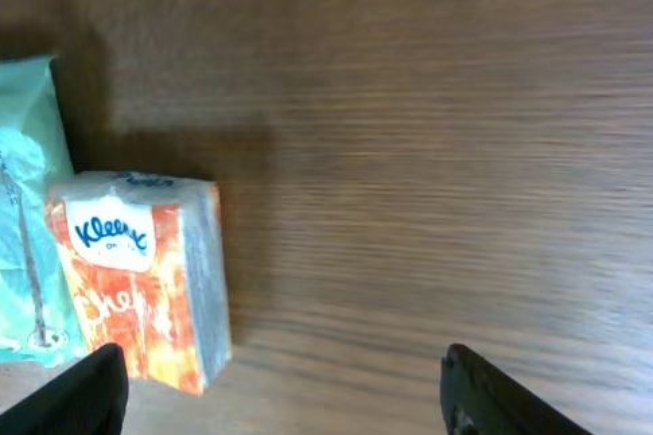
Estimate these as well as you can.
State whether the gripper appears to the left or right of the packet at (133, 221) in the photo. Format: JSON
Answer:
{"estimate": "right"}
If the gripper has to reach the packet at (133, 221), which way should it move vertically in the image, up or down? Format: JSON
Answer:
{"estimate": "up"}
